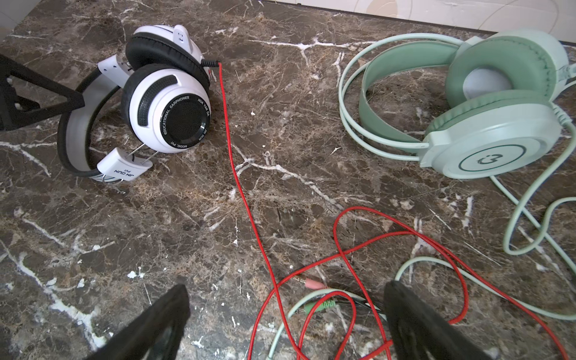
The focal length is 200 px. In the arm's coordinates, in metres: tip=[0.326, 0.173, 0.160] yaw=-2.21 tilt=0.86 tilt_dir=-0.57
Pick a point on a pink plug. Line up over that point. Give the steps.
Pink plug: pixel (313, 283)
Spot straight below the gripper: (296, 277)
Error right in the picture ≈ 0.019 m
Error up in the picture ≈ -0.006 m
Picture right, in the arm's axes = (cos(yaw), sin(yaw)) = (cos(-2.21), sin(-2.21)) = (-0.597, -0.803)
Picture up, in the arm's axes = (-sin(yaw), cos(yaw)) = (0.803, -0.597)
Move = error right × picture right + error up × picture up = 0.019 × (-0.597, -0.803) + (-0.006) × (0.803, -0.597) = (-0.016, -0.012) m
New position = tip + move = (0.326, 0.173) + (-0.016, -0.012) = (0.310, 0.161) m
Length of the move = √((-0.016)² + (-0.012)²) = 0.02000 m
Lined up before the move (within 0.02 m)? 0.02000 ≥ 0.02, so no
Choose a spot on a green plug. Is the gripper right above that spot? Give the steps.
Green plug: pixel (323, 306)
Spot straight below the gripper: (296, 277)
Error right in the picture ≈ 0.030 m
Error up in the picture ≈ -0.027 m
Picture right, in the arm's axes = (cos(yaw), sin(yaw)) = (cos(-2.21), sin(-2.21)) = (-0.597, -0.803)
Picture up, in the arm's axes = (-sin(yaw), cos(yaw)) = (0.803, -0.597)
Move = error right × picture right + error up × picture up = 0.030 × (-0.597, -0.803) + (-0.027) × (0.803, -0.597) = (-0.040, -0.008) m
New position = tip + move = (0.326, 0.173) + (-0.040, -0.008) = (0.286, 0.165) m
Length of the move = √((-0.040)² + (-0.008)²) = 0.041 m
Lined up (within 0.02 m)? 0.041 ≥ 0.02, so no
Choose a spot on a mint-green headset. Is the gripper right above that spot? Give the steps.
Mint-green headset: pixel (486, 149)
Spot straight below the gripper: (296, 277)
Error right in the picture ≈ 0.188 m
Error up in the picture ≈ 0.107 m
Picture right, in the arm's axes = (cos(yaw), sin(yaw)) = (cos(-2.21), sin(-2.21)) = (-0.597, -0.803)
Picture up, in the arm's axes = (-sin(yaw), cos(yaw)) = (0.803, -0.597)
Move = error right × picture right + error up × picture up = 0.188 × (-0.597, -0.803) + 0.107 × (0.803, -0.597) = (-0.026, -0.215) m
New position = tip + move = (0.326, 0.173) + (-0.026, -0.215) = (0.300, -0.042) m
Length of the move = √((-0.026)² + (-0.215)²) = 0.217 m
Lined up (within 0.02 m)? 0.217 ≥ 0.02, so no
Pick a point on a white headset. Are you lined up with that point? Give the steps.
White headset: pixel (168, 115)
Spot straight below the gripper: (296, 277)
Error right in the picture ≈ -0.139 m
Error up in the picture ≈ 0.160 m
Picture right, in the arm's axes = (cos(yaw), sin(yaw)) = (cos(-2.21), sin(-2.21)) = (-0.597, -0.803)
Picture up, in the arm's axes = (-sin(yaw), cos(yaw)) = (0.803, -0.597)
Move = error right × picture right + error up × picture up = -0.139 × (-0.597, -0.803) + 0.160 × (0.803, -0.597) = (0.211, 0.016) m
New position = tip + move = (0.326, 0.173) + (0.211, 0.016) = (0.537, 0.189) m
Length of the move = √(0.211² + 0.016²) = 0.212 m
Lined up (within 0.02 m)? 0.212 ≥ 0.02, so no
